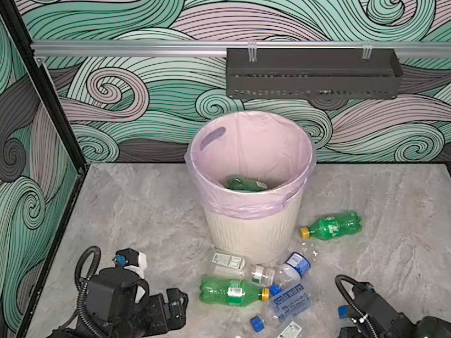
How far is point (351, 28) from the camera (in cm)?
94.9
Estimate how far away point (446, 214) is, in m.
1.125
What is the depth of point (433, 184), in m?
1.190
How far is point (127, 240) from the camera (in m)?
1.066
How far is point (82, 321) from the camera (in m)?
0.539
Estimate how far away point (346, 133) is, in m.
1.195
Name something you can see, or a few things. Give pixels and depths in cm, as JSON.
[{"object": "white ribbed waste bin", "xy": [263, 238], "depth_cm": 91.5}, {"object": "green bottle near bin", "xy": [347, 224], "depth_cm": 103.3}]
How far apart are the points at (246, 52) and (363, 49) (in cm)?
27.7
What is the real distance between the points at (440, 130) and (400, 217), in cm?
30.6
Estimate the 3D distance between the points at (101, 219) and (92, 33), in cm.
47.6
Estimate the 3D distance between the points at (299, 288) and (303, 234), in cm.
16.7
